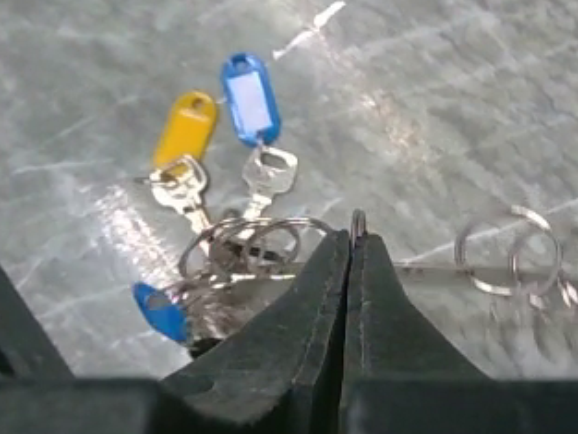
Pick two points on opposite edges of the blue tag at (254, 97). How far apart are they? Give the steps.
Real size ≈ 2.2 cm
Endpoints: (229, 105), (272, 93)
Size in the image = sqrt((272 - 229)^2 + (105 - 93)^2) = 45 px
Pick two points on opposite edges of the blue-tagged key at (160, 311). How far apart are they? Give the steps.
Real size ≈ 3.6 cm
Endpoints: (134, 284), (187, 338)
Size in the image = sqrt((187 - 134)^2 + (338 - 284)^2) = 76 px
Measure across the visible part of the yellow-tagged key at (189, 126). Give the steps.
Real size ≈ 3.6 cm
Endpoints: (176, 159), (203, 93)
Size in the image = sqrt((203 - 176)^2 + (159 - 93)^2) = 71 px
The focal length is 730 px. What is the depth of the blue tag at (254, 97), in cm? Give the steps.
Distance = focal length * real size / size in the image = 730 * 2.2 / 45 = 35.7 cm
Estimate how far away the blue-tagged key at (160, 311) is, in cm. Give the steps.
Distance = focal length * real size / size in the image = 730 * 3.6 / 76 = 34.6 cm
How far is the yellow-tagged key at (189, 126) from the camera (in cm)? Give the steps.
Distance = focal length * real size / size in the image = 730 * 3.6 / 71 = 37.0 cm
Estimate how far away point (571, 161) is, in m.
0.34
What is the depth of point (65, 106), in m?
0.37
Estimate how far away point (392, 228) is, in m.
0.34
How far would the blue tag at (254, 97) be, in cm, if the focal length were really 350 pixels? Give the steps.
Distance = focal length * real size / size in the image = 350 * 2.2 / 45 = 17.1 cm
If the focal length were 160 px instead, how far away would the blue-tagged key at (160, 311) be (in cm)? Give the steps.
Distance = focal length * real size / size in the image = 160 * 3.6 / 76 = 7.6 cm
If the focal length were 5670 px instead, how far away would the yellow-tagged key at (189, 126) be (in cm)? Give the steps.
Distance = focal length * real size / size in the image = 5670 * 3.6 / 71 = 287.5 cm
